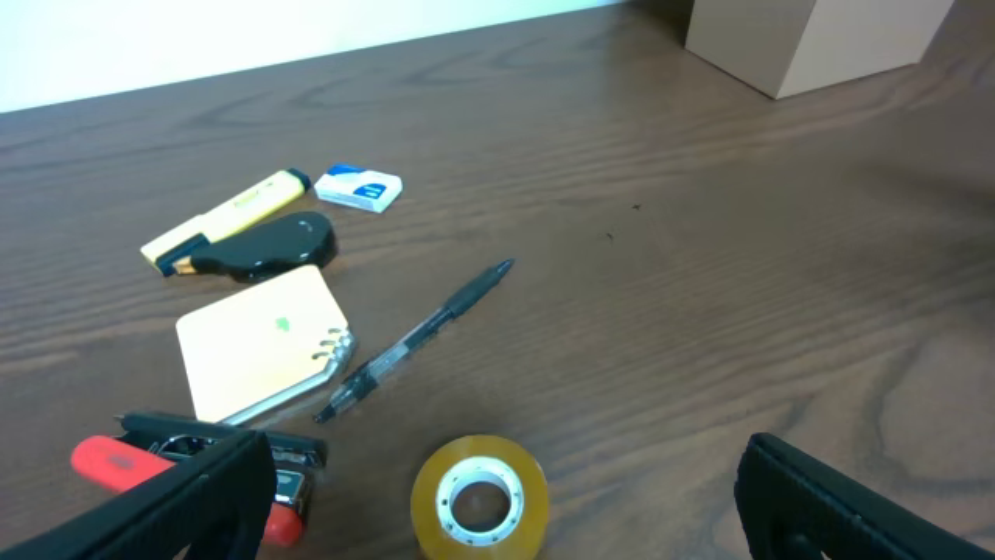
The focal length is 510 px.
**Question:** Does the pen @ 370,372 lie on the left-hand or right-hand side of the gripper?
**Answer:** Left

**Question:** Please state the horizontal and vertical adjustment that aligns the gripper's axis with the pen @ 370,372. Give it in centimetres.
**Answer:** Left 7cm / down 8cm

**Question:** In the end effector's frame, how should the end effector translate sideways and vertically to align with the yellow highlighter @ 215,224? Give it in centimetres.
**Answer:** Left 19cm / down 4cm

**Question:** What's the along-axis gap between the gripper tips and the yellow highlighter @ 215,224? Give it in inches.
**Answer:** 10in

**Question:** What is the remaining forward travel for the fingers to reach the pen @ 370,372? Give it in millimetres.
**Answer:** 141mm

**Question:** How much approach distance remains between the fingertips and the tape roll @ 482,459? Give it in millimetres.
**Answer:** 88mm

